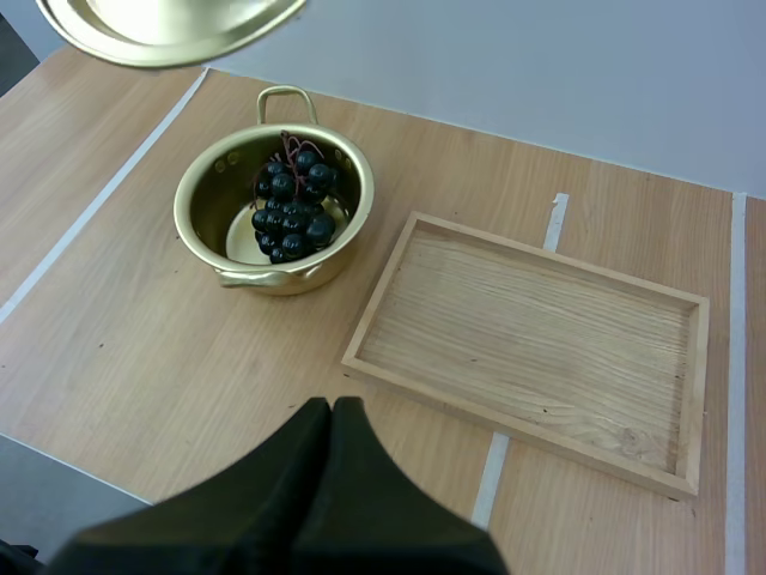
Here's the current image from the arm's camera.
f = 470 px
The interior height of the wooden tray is 1.6 centimeters.
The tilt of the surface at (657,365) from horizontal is 1°.
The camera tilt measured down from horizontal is 60°.
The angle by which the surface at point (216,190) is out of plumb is 10°.
